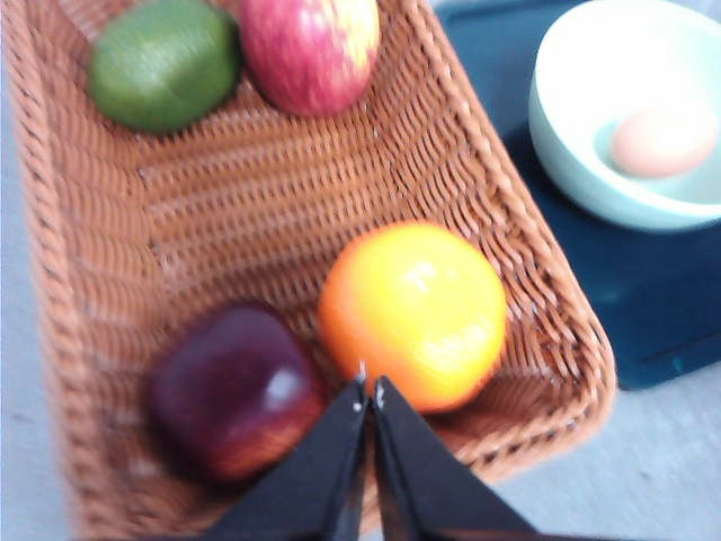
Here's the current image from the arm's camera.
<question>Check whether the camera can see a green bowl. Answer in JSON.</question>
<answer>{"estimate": true}</answer>
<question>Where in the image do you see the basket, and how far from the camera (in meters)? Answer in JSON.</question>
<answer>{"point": [270, 224], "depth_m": 0.27}</answer>
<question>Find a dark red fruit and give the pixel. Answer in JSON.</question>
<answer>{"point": [233, 389]}</answer>
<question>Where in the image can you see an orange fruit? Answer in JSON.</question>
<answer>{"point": [411, 313]}</answer>
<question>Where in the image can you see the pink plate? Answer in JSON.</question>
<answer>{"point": null}</answer>
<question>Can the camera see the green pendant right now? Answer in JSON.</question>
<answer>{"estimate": false}</answer>
